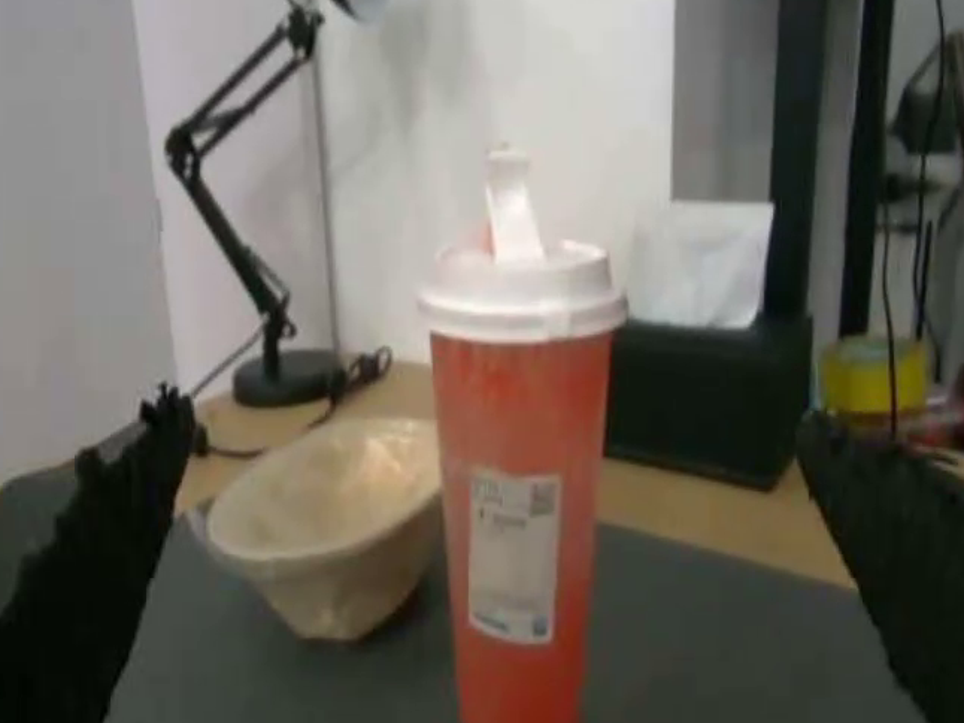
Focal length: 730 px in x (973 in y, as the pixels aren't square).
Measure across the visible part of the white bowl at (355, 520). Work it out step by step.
True size ~ 13.5 cm
Edges: (282, 447), (417, 582)
Apparent size = sqrt((417 - 282)**2 + (582 - 447)**2) = 191 px
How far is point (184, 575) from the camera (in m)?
0.54
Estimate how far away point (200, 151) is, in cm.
95.4
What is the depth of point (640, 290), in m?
0.71
